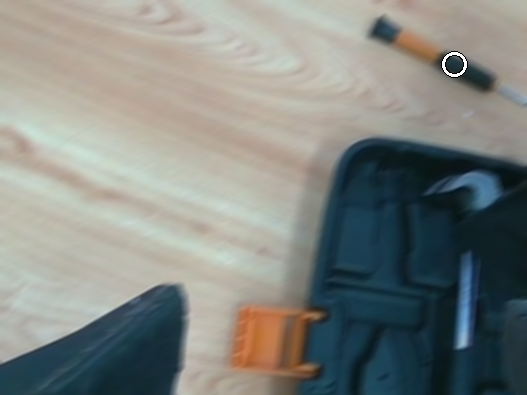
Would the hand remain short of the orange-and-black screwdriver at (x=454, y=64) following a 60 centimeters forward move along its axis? no
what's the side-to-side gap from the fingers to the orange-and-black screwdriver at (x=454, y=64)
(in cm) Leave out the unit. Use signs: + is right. 7.0
